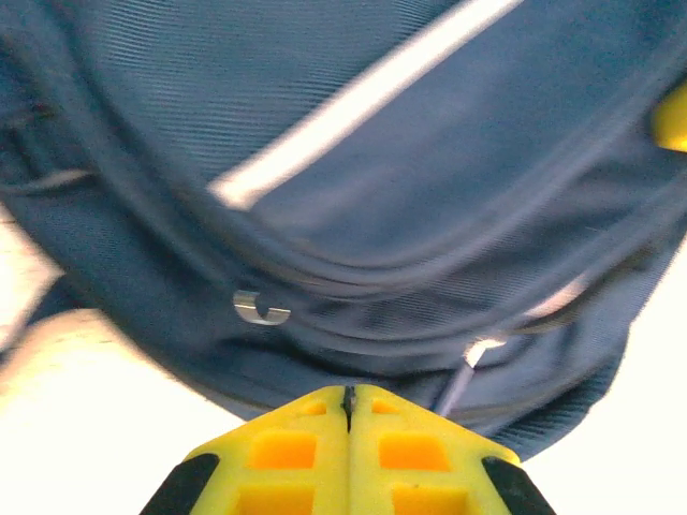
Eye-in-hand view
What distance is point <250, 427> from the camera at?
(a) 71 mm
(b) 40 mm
(a)
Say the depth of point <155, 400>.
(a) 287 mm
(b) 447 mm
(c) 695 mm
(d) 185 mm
(d)
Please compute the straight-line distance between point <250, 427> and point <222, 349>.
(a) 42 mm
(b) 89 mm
(b)
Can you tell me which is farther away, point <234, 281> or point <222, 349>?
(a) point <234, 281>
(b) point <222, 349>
(b)
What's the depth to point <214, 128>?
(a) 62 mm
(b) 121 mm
(b)
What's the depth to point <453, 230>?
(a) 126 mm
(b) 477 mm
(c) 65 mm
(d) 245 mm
(a)
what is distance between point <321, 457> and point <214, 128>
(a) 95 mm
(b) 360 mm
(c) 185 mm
(a)
